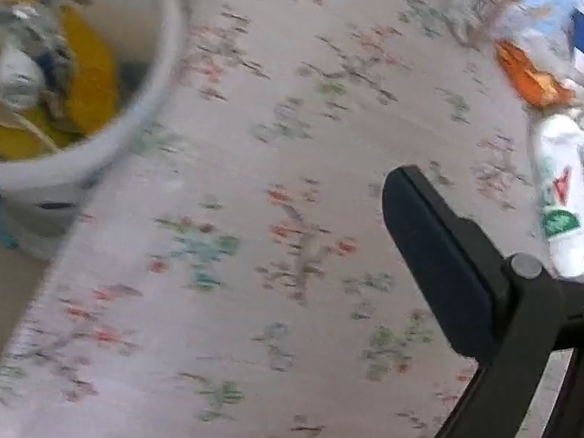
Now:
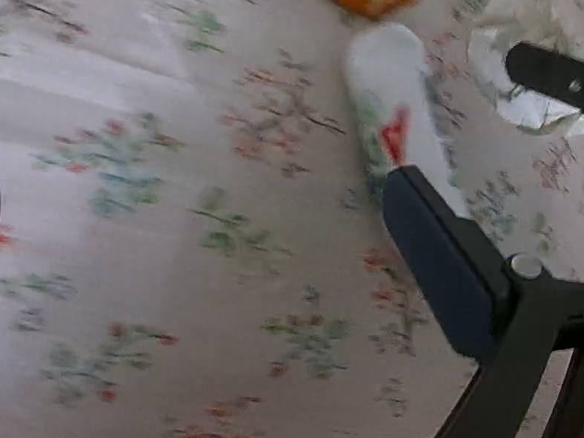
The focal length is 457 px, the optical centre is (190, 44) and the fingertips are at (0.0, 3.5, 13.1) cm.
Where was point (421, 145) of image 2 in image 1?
[577, 194]
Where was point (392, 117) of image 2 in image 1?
[561, 174]
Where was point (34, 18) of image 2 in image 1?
[361, 84]
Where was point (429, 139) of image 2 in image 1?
[581, 190]
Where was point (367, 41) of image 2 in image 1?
[546, 125]
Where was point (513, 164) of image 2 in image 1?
out of view
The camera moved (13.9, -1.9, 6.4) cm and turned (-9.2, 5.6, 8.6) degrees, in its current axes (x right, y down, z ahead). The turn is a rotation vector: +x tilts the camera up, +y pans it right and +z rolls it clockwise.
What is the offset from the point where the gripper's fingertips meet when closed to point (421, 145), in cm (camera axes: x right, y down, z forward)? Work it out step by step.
Match in image 1: (577, 194)
Lens distortion: too large to triangulate
Depth ≈ 18.2 cm
Right of the camera ≈ 10.3 cm
Down from the camera ≈ 4.5 cm
From the fingertips = (right, down, depth) - fingertips = (10.3, 4.5, 18.2) - (0.0, 3.5, 13.1) = (10.3, 1.0, 5.1) cm
Between the fingers? no
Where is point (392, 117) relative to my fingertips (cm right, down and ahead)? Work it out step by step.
Match in image 1: (561, 174)
Lens distortion: too large to triangulate
Depth ≈ 18.9 cm
Right of the camera ≈ 9.1 cm
Down from the camera ≈ 3.3 cm
From the fingertips = (right, down, depth) - fingertips = (9.1, 3.3, 18.9) - (0.0, 3.5, 13.1) = (9.1, -0.2, 5.8) cm
Between the fingers? no
